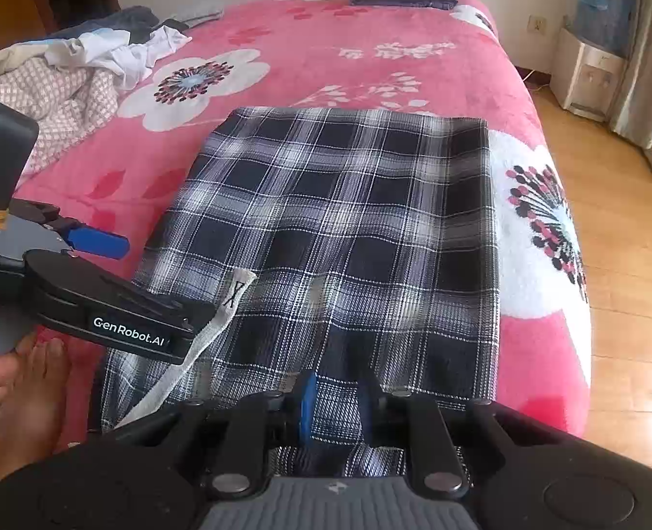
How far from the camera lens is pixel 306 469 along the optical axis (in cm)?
16.3

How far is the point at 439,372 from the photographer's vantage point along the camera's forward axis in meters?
0.179

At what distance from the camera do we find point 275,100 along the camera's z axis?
15.95 inches

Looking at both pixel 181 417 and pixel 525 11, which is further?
pixel 525 11

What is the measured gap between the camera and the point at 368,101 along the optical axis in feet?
1.227

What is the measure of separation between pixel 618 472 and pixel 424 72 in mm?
473

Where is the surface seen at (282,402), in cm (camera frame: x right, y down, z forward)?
(-1.2, 3.6, 9.1)

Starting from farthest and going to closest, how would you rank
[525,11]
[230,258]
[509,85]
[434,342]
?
[525,11] > [509,85] > [230,258] > [434,342]

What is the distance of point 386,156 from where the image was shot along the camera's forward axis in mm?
298

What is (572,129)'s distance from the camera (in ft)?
3.972

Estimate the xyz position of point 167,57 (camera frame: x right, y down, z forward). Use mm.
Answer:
(-318, -423, 595)

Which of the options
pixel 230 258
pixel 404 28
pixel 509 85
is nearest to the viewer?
pixel 230 258

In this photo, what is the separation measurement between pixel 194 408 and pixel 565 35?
6.118ft

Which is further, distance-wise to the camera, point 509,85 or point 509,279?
point 509,85

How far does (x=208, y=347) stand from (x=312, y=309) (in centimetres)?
7.0

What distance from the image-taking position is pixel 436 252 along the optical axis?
0.233 meters

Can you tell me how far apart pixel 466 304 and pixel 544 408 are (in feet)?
0.280

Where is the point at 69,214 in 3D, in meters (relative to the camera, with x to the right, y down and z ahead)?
(-0.295, -0.064, 0.340)

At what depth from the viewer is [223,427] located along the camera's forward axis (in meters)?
0.078

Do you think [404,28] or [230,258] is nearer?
[230,258]

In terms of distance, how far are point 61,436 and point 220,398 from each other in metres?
0.172

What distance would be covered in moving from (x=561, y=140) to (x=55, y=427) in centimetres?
162.9

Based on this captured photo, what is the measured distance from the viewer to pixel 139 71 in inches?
19.47
